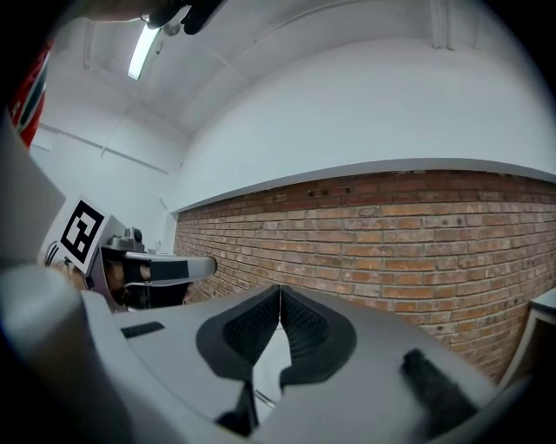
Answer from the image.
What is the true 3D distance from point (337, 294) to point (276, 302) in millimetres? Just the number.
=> 580
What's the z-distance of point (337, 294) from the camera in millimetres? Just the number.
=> 533
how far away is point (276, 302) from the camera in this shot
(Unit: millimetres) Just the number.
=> 99
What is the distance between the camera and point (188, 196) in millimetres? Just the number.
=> 1408
